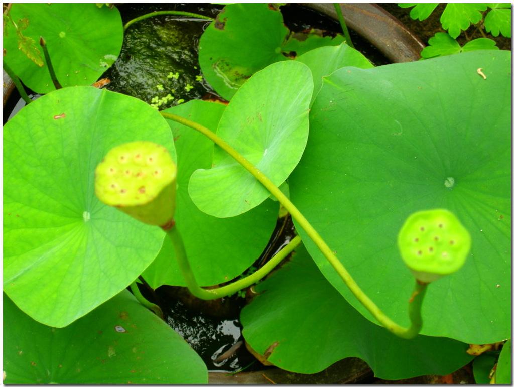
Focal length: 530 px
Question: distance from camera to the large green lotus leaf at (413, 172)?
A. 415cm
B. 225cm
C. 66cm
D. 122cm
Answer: C

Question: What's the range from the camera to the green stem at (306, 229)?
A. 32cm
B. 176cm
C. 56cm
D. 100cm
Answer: C

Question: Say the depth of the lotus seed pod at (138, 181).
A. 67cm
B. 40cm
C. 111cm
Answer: B

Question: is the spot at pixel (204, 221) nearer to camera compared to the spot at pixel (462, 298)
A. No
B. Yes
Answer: A

